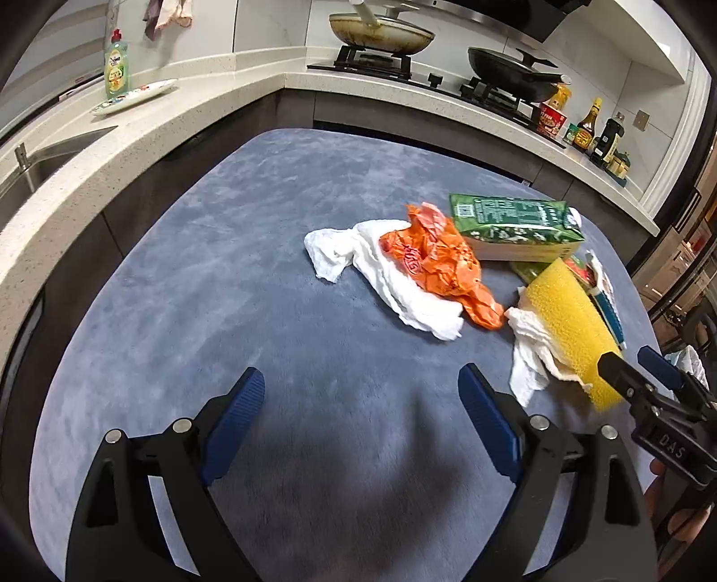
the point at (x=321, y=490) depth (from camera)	113 millimetres
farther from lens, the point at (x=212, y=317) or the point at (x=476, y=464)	the point at (x=212, y=317)
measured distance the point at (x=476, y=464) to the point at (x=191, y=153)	448 millimetres
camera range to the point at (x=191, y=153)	292 millimetres
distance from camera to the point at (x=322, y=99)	517 millimetres
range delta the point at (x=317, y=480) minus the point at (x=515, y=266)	-118 millimetres
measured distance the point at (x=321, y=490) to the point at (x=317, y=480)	6 millimetres
